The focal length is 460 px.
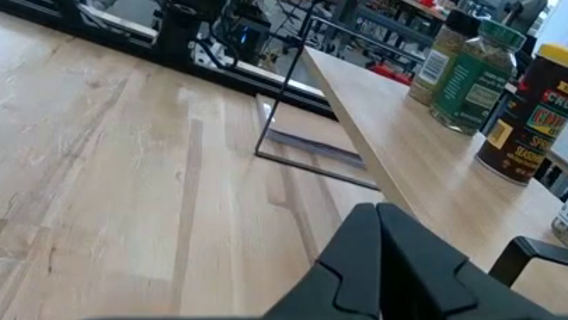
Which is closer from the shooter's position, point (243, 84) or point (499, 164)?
point (499, 164)

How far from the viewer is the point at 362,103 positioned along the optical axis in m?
0.381

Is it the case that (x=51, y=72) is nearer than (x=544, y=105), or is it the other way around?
(x=544, y=105)

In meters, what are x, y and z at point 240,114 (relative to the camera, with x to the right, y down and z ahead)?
(-0.062, -0.067, 0.677)

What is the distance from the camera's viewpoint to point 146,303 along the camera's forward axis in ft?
1.030

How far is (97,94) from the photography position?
1.831 ft

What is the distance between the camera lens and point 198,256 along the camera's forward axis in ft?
1.228

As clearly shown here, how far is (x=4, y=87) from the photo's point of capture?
0.490m

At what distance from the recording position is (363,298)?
0.063m

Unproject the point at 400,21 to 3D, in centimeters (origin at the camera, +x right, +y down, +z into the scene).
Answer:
(128.0, -151.7, 486.4)

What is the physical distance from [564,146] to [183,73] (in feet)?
3.404

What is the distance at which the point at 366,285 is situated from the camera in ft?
0.217

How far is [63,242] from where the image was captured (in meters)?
0.335

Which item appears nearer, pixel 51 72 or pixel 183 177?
pixel 183 177

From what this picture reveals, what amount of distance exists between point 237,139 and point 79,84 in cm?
19.7

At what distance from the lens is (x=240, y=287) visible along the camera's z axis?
1.184 ft

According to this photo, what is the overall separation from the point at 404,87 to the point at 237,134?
0.225 m

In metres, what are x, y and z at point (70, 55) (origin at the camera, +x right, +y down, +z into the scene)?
(-0.280, -0.139, 0.628)

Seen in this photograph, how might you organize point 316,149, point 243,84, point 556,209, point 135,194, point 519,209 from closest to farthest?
point 519,209 < point 556,209 < point 135,194 < point 316,149 < point 243,84

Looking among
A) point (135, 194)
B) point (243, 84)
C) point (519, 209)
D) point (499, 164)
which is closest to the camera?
point (519, 209)

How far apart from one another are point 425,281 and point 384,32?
5.204 m

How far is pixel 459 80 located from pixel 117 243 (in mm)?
335

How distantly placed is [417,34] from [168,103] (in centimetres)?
466.0
